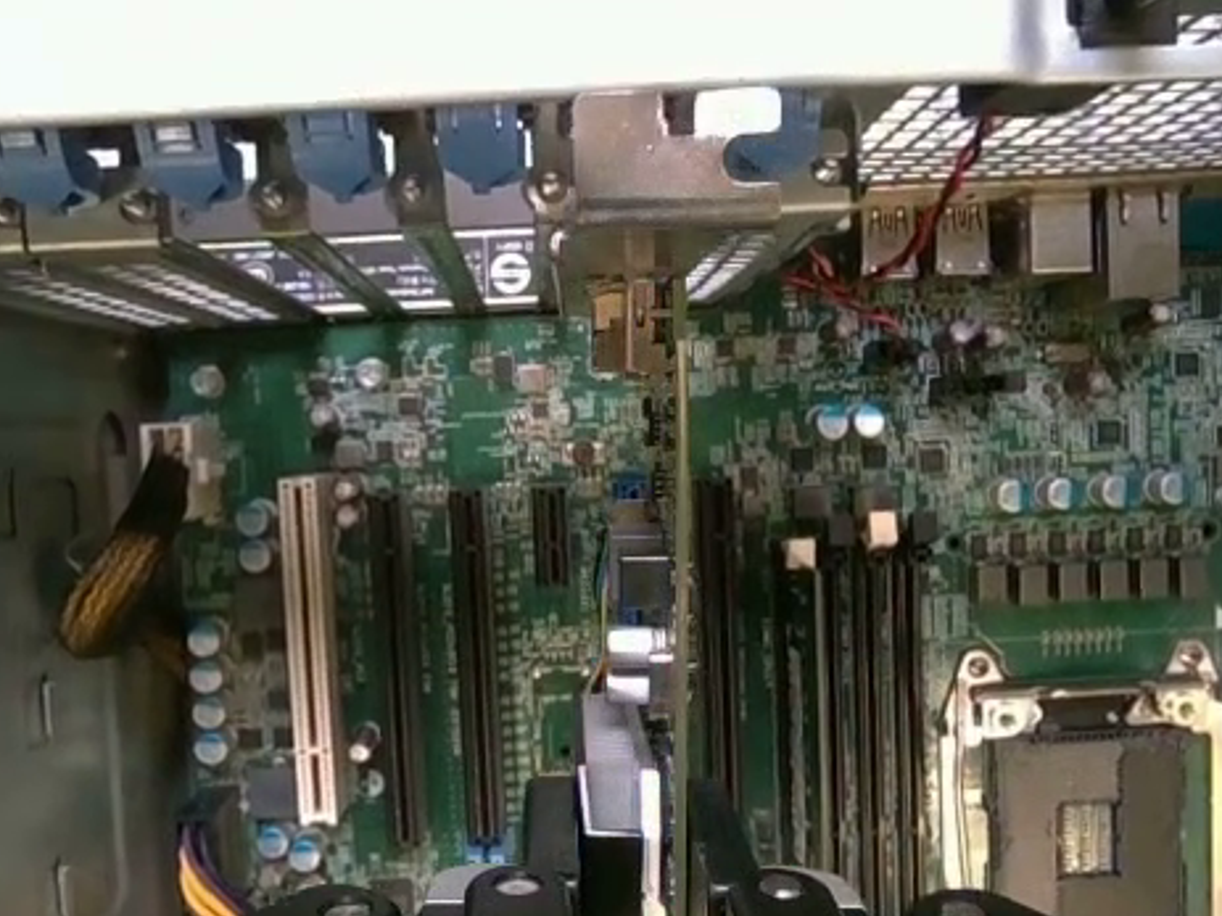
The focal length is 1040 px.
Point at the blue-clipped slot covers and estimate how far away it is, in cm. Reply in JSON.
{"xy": [336, 178], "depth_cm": 14.4}
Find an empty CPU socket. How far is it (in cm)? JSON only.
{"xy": [1091, 824], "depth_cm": 26.8}
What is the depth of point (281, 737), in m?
0.266
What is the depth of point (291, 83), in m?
0.110
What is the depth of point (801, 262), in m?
0.248
